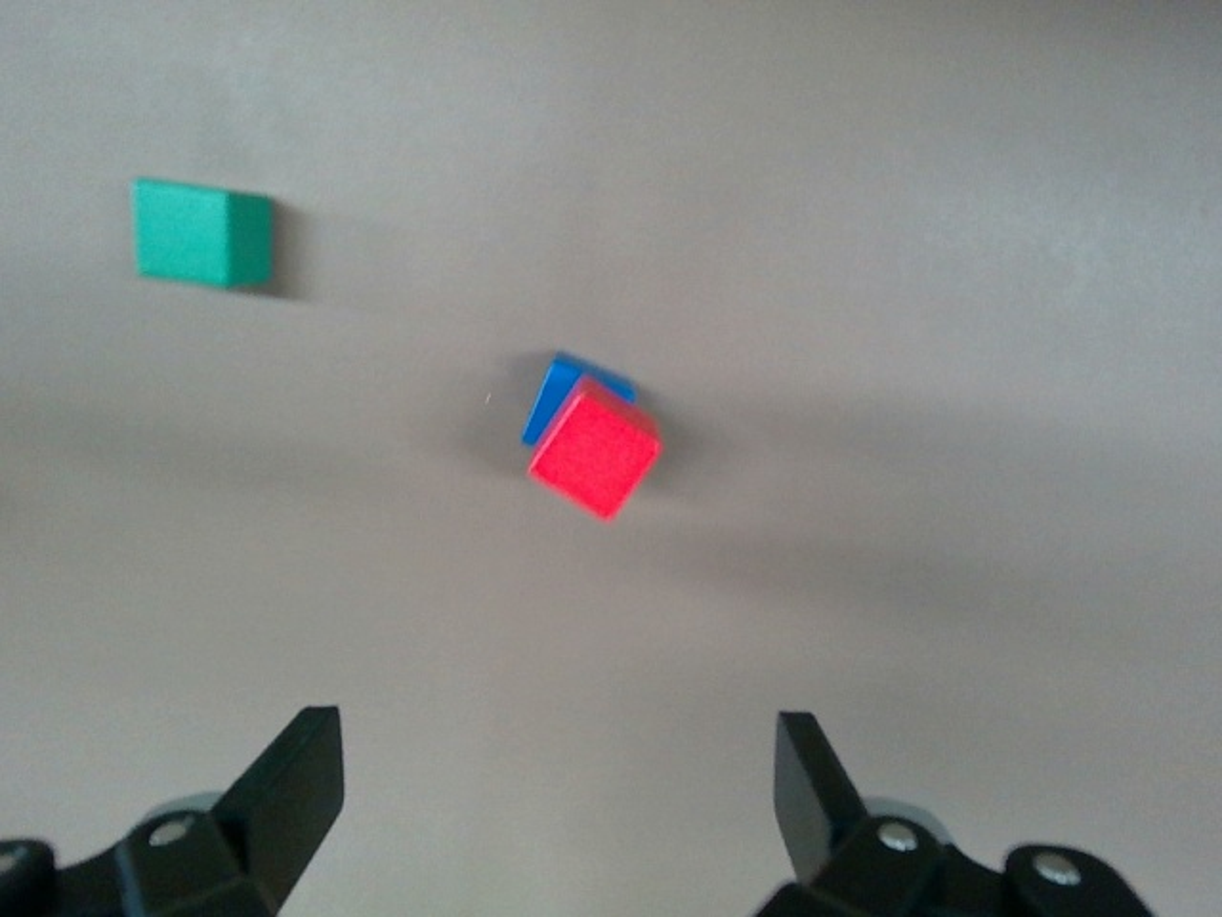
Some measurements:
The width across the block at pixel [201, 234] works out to 4.7cm.
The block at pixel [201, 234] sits 37.2cm from the camera.
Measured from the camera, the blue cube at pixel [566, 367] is 40.3cm away.
